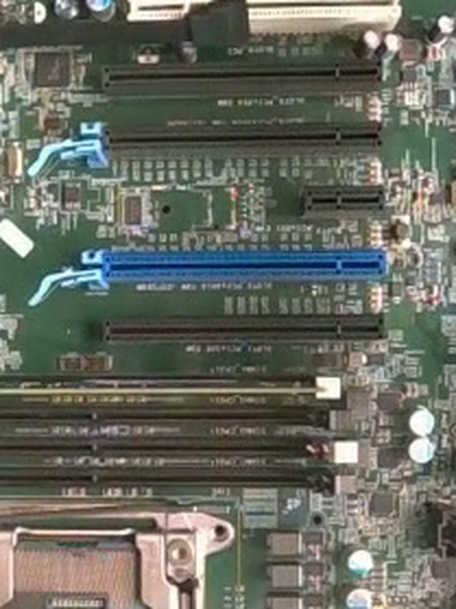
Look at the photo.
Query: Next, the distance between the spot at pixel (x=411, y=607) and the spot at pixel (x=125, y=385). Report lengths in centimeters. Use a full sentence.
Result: A straight line from the spot at pixel (x=411, y=607) to the spot at pixel (x=125, y=385) would be 12.0 centimetres long.
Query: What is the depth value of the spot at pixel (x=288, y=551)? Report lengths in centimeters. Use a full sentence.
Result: The spot at pixel (x=288, y=551) has a depth from the camera of 27.6 centimetres.
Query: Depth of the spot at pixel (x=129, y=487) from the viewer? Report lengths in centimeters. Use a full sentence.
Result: The estimated depth of the spot at pixel (x=129, y=487) from the camera is 28.1 centimetres.
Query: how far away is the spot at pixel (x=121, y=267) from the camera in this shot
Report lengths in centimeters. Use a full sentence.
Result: The spot at pixel (x=121, y=267) is at a depth of 27.8 centimetres.
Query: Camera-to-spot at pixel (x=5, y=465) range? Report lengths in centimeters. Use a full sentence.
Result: From the lens, the spot at pixel (x=5, y=465) is about 28.1 centimetres away.
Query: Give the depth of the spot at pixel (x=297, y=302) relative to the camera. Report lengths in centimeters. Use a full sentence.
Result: The estimated depth of the spot at pixel (x=297, y=302) from the camera is 28.6 centimetres.
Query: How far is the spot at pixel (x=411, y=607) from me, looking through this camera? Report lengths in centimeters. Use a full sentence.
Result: The z-distance from the camera to the spot at pixel (x=411, y=607) is 28.1 centimetres.
